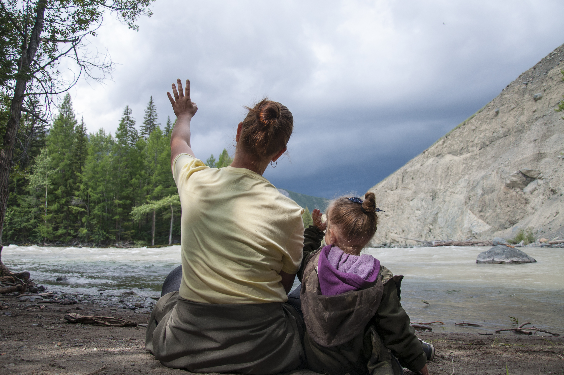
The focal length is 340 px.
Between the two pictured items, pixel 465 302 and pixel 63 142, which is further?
pixel 63 142

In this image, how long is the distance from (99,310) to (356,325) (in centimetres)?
430

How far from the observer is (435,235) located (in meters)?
29.2

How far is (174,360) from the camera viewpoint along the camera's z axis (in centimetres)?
169

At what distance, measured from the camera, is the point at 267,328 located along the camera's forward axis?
5.23 feet

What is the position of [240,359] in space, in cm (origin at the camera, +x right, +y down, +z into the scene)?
(-19, 81, 159)

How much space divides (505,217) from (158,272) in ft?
81.9

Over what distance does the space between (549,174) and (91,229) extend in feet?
130

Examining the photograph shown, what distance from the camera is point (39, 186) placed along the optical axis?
32.3 metres

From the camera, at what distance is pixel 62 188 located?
33156 mm

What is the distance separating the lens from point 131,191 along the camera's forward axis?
117ft

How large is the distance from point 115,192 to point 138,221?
12.5 feet

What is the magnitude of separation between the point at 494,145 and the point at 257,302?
3404cm

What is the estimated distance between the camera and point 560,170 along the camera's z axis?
76.1ft

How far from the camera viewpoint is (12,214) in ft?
104

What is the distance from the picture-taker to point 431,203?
31.8 metres

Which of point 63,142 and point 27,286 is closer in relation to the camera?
point 27,286

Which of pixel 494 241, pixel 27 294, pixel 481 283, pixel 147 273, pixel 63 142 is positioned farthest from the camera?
pixel 63 142

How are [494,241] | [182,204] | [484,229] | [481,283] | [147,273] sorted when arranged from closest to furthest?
[182,204] < [481,283] < [147,273] < [494,241] < [484,229]

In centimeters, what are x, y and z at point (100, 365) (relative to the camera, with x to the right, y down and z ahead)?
(-96, 94, 178)

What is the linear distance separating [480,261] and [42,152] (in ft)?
121

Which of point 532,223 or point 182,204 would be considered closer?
point 182,204

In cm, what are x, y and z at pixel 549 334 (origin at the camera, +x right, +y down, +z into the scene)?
(288, 158, 364)
